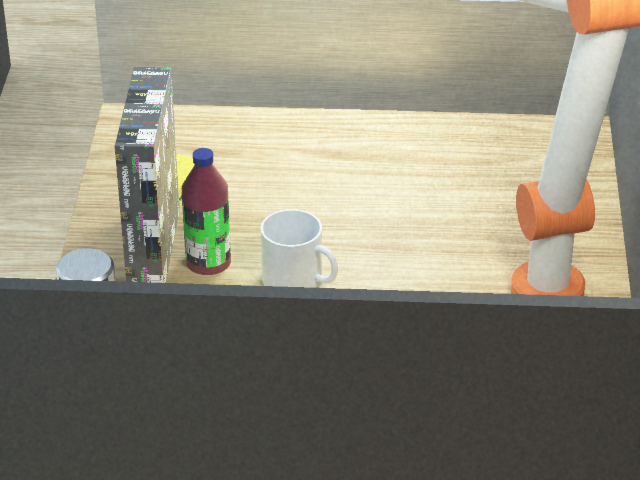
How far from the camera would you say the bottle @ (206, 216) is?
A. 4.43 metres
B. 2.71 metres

B

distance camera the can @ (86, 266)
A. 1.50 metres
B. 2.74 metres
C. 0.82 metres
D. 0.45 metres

B

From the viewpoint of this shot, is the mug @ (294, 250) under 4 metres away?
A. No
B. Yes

B

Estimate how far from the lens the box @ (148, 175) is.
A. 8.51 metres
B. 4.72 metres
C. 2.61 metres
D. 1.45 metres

C

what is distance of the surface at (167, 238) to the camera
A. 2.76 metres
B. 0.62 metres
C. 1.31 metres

A

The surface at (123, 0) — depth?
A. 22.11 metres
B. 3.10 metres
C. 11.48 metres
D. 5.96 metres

B

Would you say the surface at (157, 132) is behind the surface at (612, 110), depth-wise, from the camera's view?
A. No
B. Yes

A

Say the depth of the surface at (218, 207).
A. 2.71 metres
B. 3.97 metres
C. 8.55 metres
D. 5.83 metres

A

